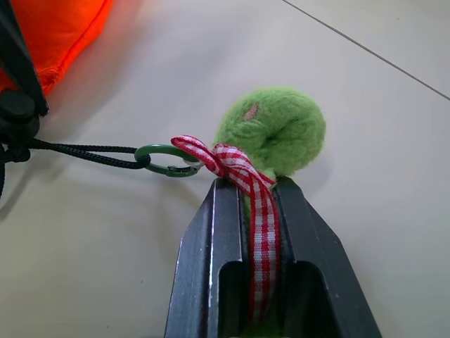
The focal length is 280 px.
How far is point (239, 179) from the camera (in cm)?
7.3
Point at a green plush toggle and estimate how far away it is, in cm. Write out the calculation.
Pixel: (275, 129)
Edge pixels: (232, 105), (318, 153)
Apparent size = √((318 - 232)² + (153 - 105)²) = 98 px
Actual size ≈ 3.3 cm
Depth = focal length · actual size / apparent size = 280 · 3.3 / 98 = 9.4 cm
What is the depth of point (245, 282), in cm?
5.9
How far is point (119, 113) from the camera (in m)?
0.121
